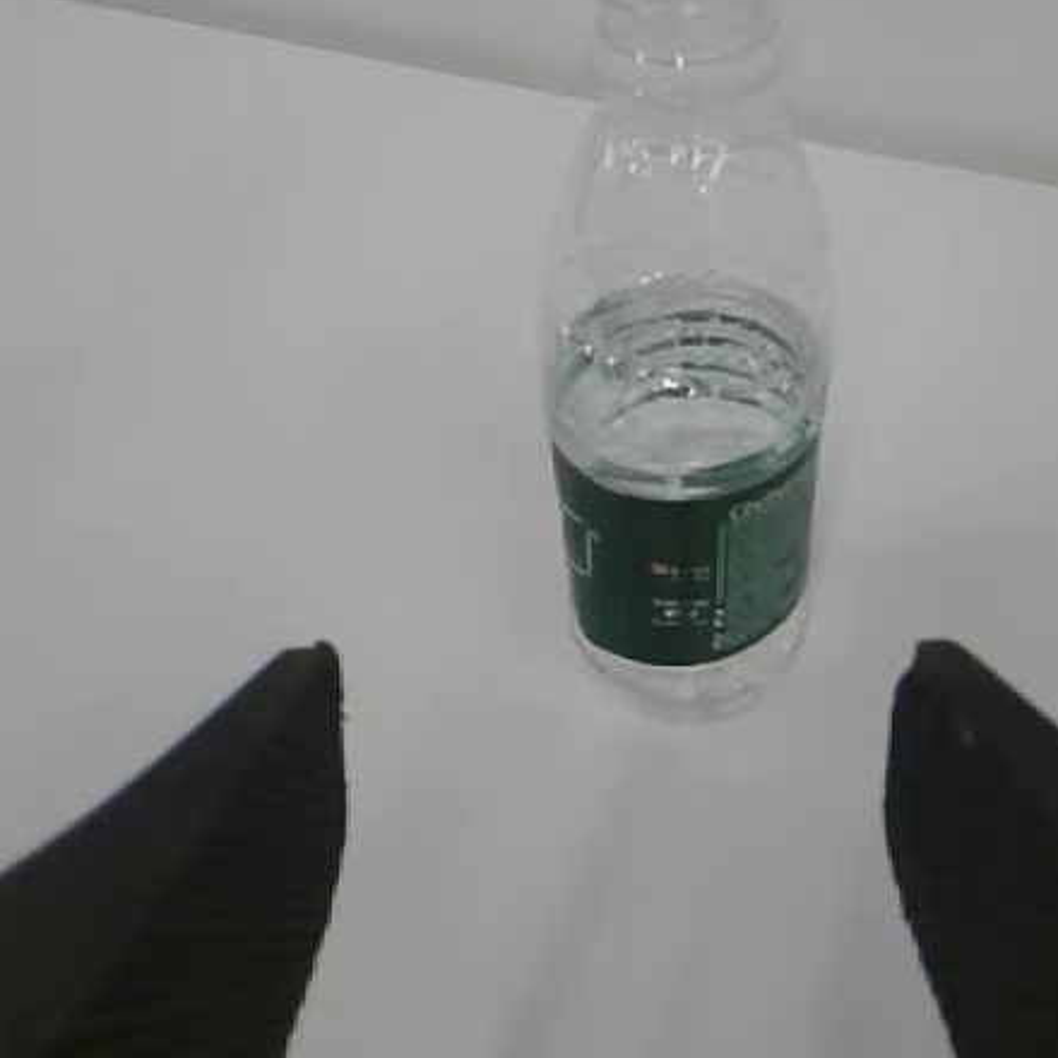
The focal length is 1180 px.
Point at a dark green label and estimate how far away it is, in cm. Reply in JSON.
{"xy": [679, 583], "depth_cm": 25.2}
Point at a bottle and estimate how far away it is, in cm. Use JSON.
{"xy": [686, 282], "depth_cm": 21.7}
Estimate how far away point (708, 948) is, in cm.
25.0
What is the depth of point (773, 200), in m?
0.218
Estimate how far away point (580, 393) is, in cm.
23.4
